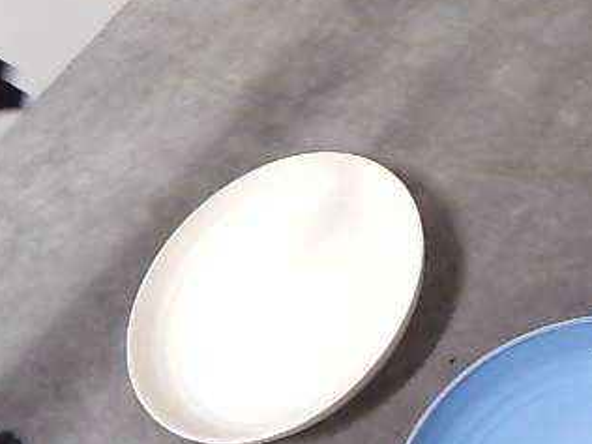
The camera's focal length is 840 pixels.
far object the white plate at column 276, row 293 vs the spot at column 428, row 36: spot at column 428, row 36
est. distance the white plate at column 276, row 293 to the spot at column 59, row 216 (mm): 253
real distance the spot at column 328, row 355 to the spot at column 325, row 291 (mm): 46
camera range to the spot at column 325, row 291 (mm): 498
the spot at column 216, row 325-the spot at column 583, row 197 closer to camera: spot at column 583, row 197
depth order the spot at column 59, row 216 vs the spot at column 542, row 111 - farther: spot at column 59, row 216
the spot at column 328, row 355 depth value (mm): 466
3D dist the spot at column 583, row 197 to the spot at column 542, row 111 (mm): 75
